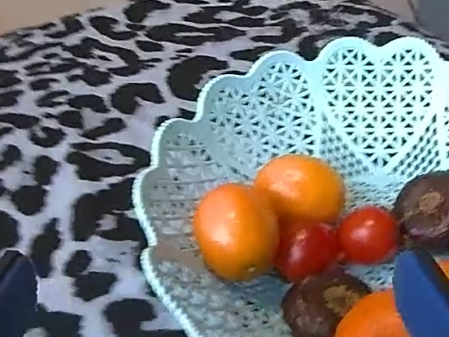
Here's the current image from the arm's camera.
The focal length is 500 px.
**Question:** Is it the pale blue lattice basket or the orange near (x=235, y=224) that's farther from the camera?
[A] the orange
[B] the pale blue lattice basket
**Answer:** [B] the pale blue lattice basket

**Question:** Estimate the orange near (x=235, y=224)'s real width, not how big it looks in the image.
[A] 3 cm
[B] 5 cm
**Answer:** [A] 3 cm

